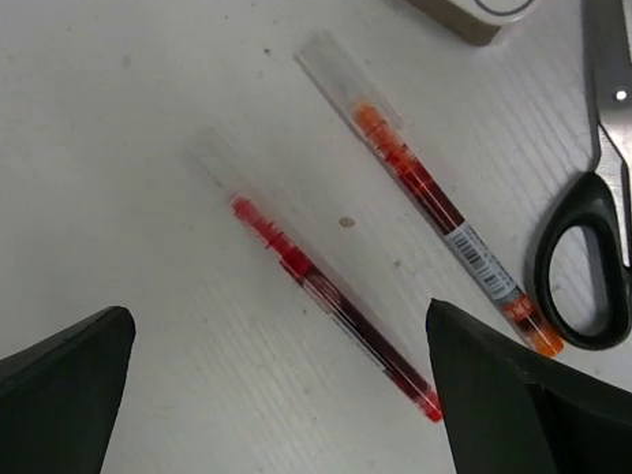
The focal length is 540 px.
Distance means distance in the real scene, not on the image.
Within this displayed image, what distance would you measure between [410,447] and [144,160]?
0.510ft

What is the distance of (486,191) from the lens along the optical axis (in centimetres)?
19.7

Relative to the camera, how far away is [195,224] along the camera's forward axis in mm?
214

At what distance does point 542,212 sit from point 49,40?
20.2 centimetres

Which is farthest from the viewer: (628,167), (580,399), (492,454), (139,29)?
(139,29)

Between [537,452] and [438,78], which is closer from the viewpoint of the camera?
[537,452]

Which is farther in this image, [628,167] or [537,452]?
[628,167]

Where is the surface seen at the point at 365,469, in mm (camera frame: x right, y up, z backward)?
(20, -94, -216)

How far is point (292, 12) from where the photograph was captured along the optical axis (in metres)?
0.20

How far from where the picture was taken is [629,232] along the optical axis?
0.19m

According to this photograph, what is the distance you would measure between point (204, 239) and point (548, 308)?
5.15 inches

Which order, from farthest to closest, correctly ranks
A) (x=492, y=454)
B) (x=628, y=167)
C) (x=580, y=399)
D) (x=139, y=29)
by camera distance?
(x=139, y=29)
(x=628, y=167)
(x=492, y=454)
(x=580, y=399)

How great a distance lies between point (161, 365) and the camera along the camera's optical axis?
224 mm

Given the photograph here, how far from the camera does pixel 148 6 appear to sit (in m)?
0.21

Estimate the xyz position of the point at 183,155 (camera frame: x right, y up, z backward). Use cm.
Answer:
(-5.2, 3.2, -21.1)

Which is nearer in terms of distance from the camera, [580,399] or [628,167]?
[580,399]

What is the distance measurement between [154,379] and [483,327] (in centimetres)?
15.3

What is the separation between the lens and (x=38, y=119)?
0.22m

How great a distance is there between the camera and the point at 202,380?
222 mm

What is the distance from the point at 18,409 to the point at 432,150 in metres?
0.16

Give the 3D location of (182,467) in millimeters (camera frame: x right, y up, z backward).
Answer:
(-58, -100, -228)

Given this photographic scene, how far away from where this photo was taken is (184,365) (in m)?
0.22

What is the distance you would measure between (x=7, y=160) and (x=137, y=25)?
3.15 inches
